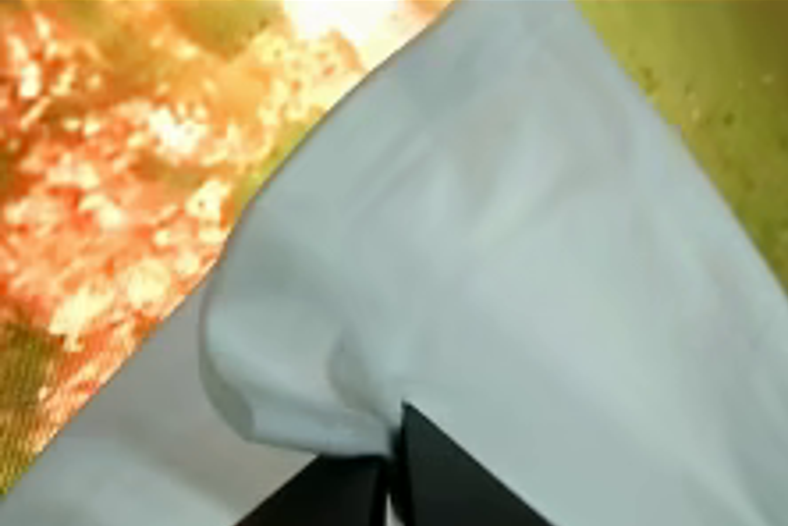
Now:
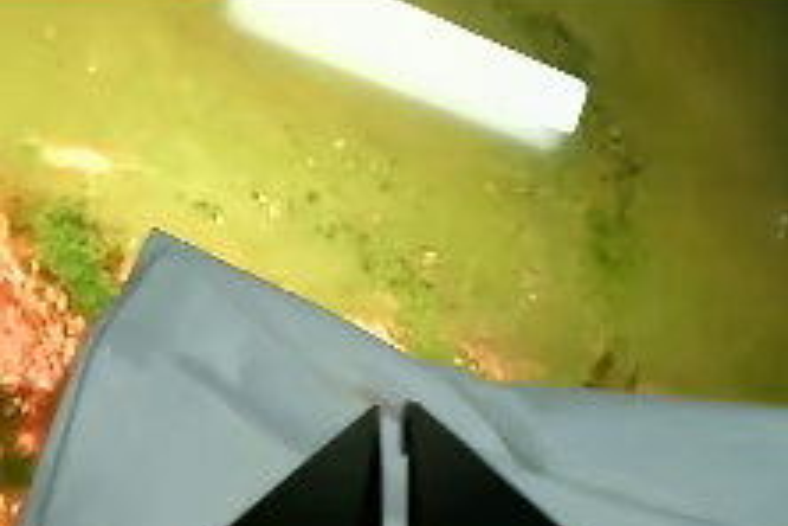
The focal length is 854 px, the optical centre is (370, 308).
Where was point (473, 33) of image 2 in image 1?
out of view
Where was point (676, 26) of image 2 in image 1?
out of view
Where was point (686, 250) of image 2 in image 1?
out of view
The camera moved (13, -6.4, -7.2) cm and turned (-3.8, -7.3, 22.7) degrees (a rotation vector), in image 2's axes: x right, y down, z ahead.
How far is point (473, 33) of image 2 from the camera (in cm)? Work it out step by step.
Match in image 1: out of view, so can't triangulate
Depth ≈ 32.7 cm
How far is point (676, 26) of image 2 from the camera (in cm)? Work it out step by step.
Match in image 1: out of view, so can't triangulate
Depth ≈ 35.9 cm
